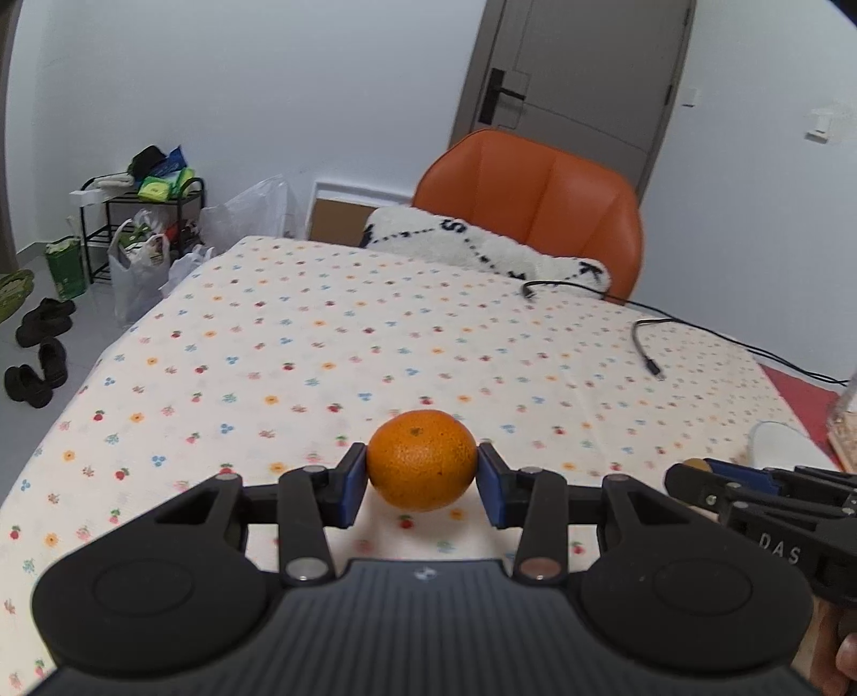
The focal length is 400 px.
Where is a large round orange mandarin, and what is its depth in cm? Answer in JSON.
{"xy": [421, 458], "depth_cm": 13.1}
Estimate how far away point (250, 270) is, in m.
0.330
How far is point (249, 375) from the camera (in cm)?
22.6
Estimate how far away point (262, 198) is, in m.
1.269
